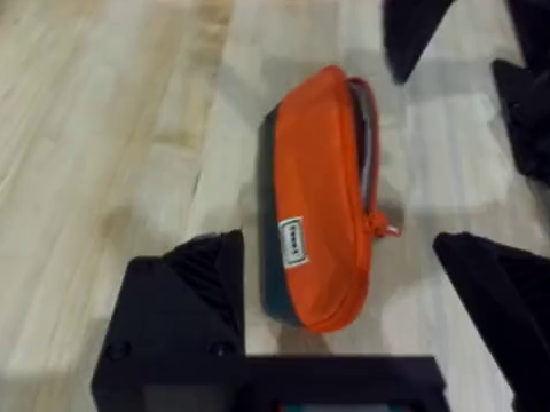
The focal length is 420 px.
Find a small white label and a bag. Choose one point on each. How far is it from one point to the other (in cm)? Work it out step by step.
Small white label: pixel (290, 224), depth ~ 31.9 cm
Bag: pixel (323, 221), depth ~ 29.6 cm
Difference across the image ~ 2.1 cm
Depth difference = 31.9 - 29.6 = 2.3 cm
Straight-line distance = sqrt(difference across the image**2 + depth difference**2) = sqrt(2.1**2 + 2.3**2) = 3.1 cm
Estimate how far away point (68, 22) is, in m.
0.405
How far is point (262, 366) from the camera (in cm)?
9.7
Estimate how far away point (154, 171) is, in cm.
35.9
